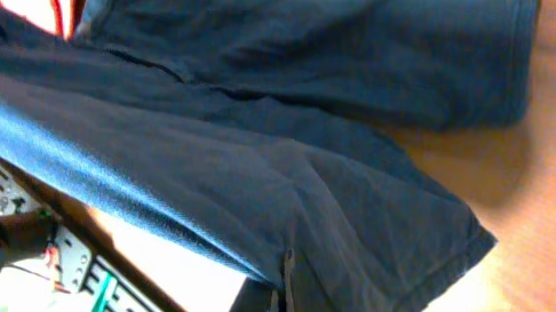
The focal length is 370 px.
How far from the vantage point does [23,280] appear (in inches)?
21.13

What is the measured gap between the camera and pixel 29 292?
536mm

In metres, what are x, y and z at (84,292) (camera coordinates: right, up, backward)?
(-0.255, -0.179, -0.494)

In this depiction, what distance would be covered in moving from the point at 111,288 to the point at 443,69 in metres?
0.454

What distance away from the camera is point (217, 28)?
16.23 inches

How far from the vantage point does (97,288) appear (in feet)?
1.565

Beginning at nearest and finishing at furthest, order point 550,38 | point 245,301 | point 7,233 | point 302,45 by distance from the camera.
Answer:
point 245,301 → point 550,38 → point 302,45 → point 7,233

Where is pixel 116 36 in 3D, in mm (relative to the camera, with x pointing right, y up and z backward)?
(-204, 151, -460)

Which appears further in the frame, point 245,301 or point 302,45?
point 302,45

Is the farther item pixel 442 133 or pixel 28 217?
pixel 28 217

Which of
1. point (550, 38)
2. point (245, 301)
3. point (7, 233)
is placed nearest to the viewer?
point (245, 301)

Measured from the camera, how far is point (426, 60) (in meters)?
0.329

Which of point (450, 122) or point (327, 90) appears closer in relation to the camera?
point (450, 122)

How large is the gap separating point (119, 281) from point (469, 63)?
459mm

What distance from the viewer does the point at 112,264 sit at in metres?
0.477

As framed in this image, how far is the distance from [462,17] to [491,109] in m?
0.083

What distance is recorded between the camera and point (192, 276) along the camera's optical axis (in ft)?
1.441

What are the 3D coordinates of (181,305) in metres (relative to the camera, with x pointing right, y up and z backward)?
(-0.115, -0.178, -0.447)

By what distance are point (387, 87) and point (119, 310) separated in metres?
0.413

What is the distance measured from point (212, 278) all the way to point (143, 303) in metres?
0.097

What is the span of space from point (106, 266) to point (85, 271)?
0.103 ft

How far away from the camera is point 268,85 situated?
37.1 cm

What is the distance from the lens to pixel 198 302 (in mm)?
436
